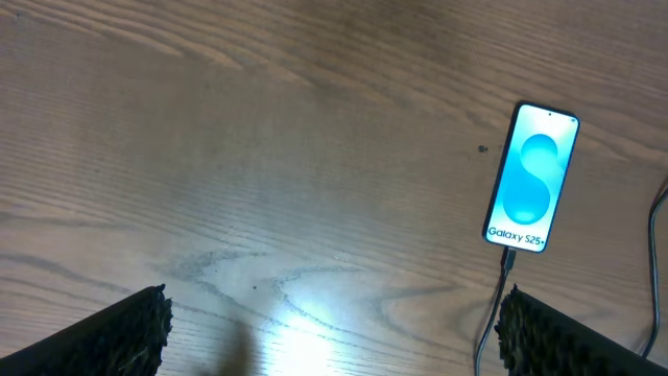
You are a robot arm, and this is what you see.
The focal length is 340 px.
The spot at (135, 306) is less than 0.034 metres from camera, true? no
The spot at (151, 161) is less than 0.5 metres from camera, true? yes
The spot at (37, 134) is less than 0.7 metres from camera, true? yes
The spot at (198, 306) is less than 0.3 metres from camera, true? no
The spot at (161, 318) is less than 0.046 metres from camera, true? no
The spot at (281, 65) is less than 0.16 metres from camera, true? no
Work out how far the spot at (627, 346) is from the camera's viewpoint. 0.416 metres
How far is it from the spot at (281, 65) over to the spot at (198, 306)? 0.271 metres
